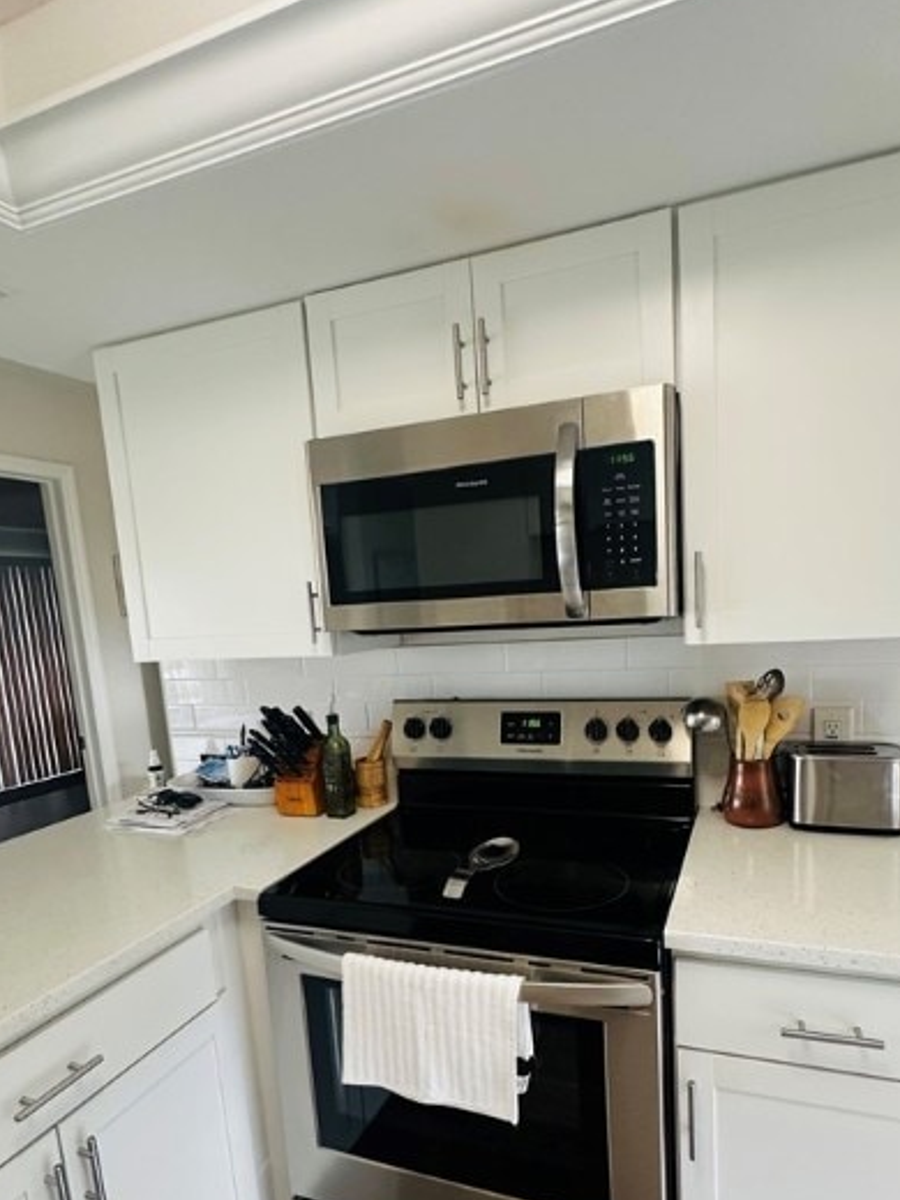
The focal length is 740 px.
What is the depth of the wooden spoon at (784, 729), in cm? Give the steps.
Edge pixels: (784, 696), (769, 758)
True size parallel to the image plane ≈ 13.6 cm
Apparent size = √((784 - 769)² + (758 - 696)²) = 64 px
Distance from the camera = focal length · true size / apparent size = 740 · 13.6 / 64 = 157.2 cm
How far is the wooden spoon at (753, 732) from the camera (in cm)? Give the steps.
Edge pixels: (756, 694), (753, 762)
True size parallel to the image plane ≈ 14.7 cm
Apparent size = √((756 - 753)² + (762 - 694)²) = 68 px
Distance from the camera = focal length · true size / apparent size = 740 · 14.7 / 68 = 160.0 cm
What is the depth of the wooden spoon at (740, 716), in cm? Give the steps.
Edge pixels: (740, 681), (749, 759)
True size parallel to the image plane ≈ 17.6 cm
Apparent size = √((749 - 740)² + (759 - 681)²) = 79 px
Distance from the camera = focal length · true size / apparent size = 740 · 17.6 / 79 = 164.9 cm
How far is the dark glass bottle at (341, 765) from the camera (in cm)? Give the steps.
Edge pixels: (334, 713), (341, 818)
True size parallel to the image plane ≈ 27.3 cm
Apparent size = √((341 - 334)² + (818 - 713)²) = 105 px
Distance from the camera = focal length · true size / apparent size = 740 · 27.3 / 105 = 192.4 cm
